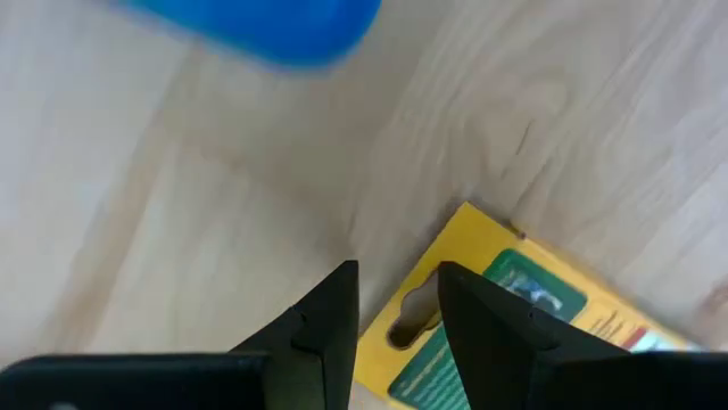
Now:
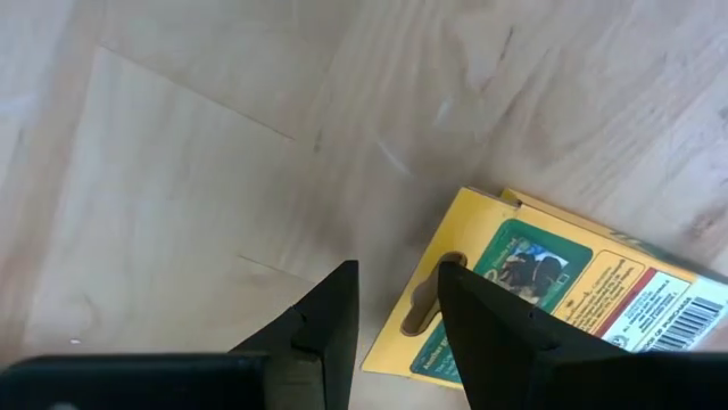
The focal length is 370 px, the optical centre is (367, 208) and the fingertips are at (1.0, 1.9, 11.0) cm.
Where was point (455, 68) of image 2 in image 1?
[478, 155]
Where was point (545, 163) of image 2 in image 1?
[562, 238]
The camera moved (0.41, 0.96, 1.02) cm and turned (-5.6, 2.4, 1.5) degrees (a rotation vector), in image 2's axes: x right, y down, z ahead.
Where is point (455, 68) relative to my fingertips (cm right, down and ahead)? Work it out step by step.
Match in image 1: (478, 155)
Lens distortion: small
With the camera's turn undone = (478, 155) rotated by (5.6, -2.4, -1.5) degrees = (461, 116)
Shift in y = 116 - 68 = 48 px
Pixels from centre = 116 - 208 = -92 px
Depth = (focal length * move down - pixels from centre * move ahead) / shift = (370 * 0.96 - (-92) * 1.02) / 48 = (355.2 - (-93.84)) / 48 = 449.04 / 48 = 9.4 cm
Right of the camera = (x - centre x) * depth / focal length = (455 - 367) * 9.4 / 370 = 2.2 cm
Down from the camera = (y - centre y) * depth / focal length = (68 - 208) * 9.4 / 370 = -3.6 cm
Offset = (right, down, depth) - fingertips = (2.2, -3.6, 9.4) - (1.0, 1.9, 11.0) = (1.2, -5.5, -1.6) cm
Between the fingers? no
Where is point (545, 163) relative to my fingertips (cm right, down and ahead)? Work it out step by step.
Match in image 1: (562, 238)
Lens distortion: small
With the camera's turn undone = (562, 238) rotated by (5.6, -2.4, -1.5) degrees = (542, 197)
Shift in y = 197 - 163 = 34 px
Pixels from centre = 197 - 208 = -11 px
Depth = (focal length * move down - pixels from centre * move ahead) / shift = (370 * 0.96 - (-11) * 1.02) / 34 = (355.2 - (-11.22)) / 34 = 366.42 / 34 = 10.8 cm
Right of the camera = (x - centre x) * depth / focal length = (545 - 367) * 10.8 / 370 = 5.2 cm
Down from the camera = (y - centre y) * depth / focal length = (163 - 208) * 10.8 / 370 = -1.3 cm
Offset = (right, down, depth) - fingertips = (5.2, -1.3, 10.8) - (1.0, 1.9, 11.0) = (4.2, -3.2, -0.2) cm
Between the fingers? no
